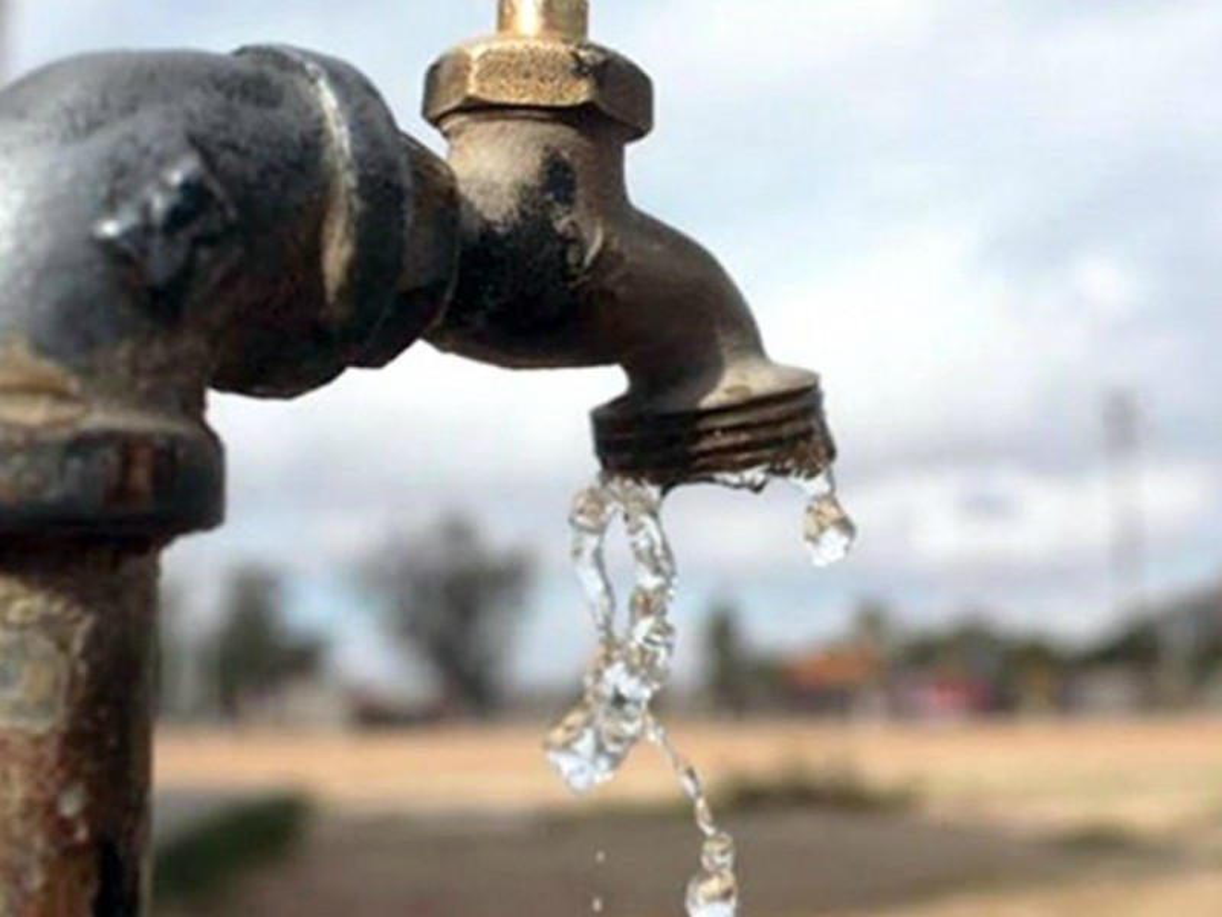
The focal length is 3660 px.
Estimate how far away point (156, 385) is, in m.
0.355
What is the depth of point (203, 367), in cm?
36.3
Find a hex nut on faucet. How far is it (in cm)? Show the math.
Pixel: (541, 81)
Edge pixels: (428, 75), (651, 87)
Apparent size = √((651 − 428)² + (87 − 75)²) = 223 px
Physical size ≈ 2.5 cm
Depth = focal length × physical size / apparent size = 3660 × 2.5 / 223 = 41.0 cm
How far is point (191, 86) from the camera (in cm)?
36.8
